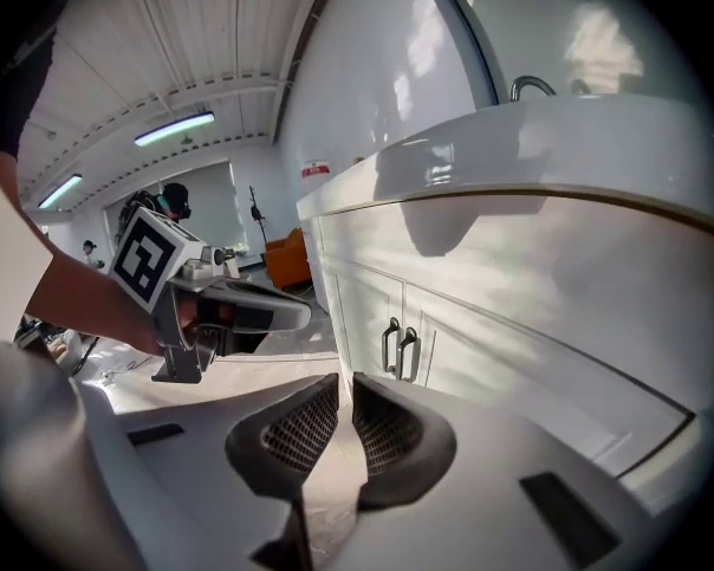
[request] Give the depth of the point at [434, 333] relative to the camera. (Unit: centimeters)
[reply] 19.9 cm
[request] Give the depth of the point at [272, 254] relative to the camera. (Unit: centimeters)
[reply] 169.0 cm
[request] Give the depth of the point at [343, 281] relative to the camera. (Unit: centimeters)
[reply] 41.2 cm
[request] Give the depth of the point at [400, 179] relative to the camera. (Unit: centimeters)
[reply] 14.2 cm
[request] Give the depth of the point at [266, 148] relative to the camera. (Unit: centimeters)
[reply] 309.6 cm
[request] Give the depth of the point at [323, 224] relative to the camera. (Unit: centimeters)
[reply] 41.1 cm
